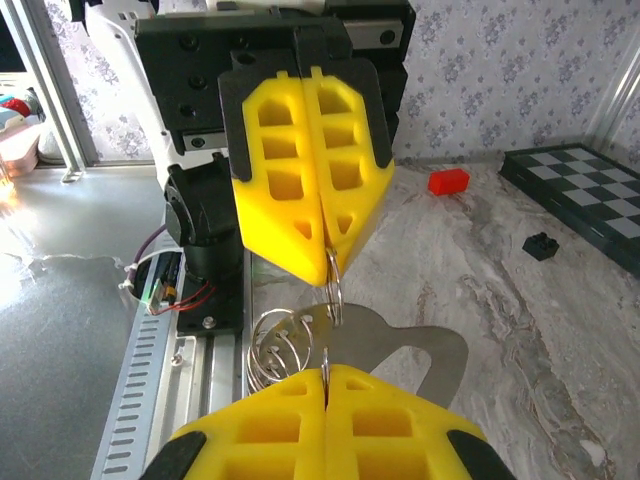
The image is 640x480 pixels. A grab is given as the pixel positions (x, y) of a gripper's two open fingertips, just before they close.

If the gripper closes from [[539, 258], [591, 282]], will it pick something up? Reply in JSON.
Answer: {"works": false, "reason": "finger_hits_object"}

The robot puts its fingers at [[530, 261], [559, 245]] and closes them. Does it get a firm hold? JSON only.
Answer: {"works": true}

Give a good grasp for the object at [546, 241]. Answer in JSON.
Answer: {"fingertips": [[522, 240], [556, 259]]}

